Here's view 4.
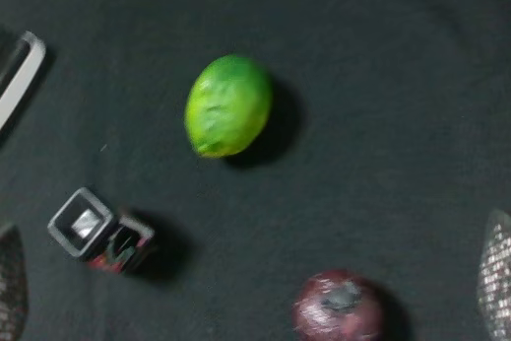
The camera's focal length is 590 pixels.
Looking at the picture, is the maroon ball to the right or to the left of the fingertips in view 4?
right
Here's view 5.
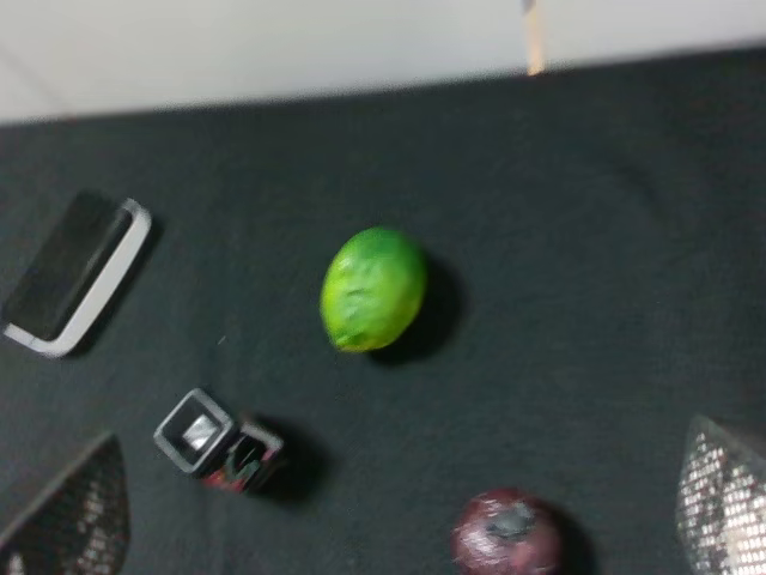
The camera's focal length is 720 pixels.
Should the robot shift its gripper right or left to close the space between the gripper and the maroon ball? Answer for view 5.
right
